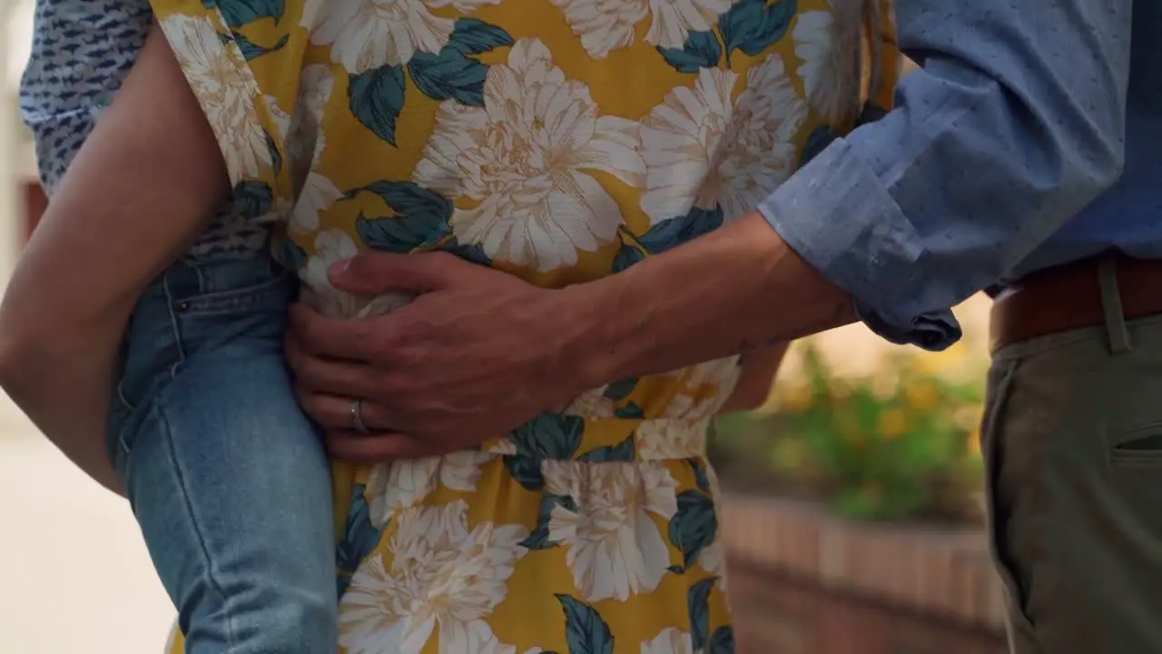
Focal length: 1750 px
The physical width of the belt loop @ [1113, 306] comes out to 1.1 cm.
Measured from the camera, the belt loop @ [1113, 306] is 101.2 cm away.
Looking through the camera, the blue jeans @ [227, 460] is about 97.1 cm away.
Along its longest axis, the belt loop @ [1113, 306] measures 5.6 cm.
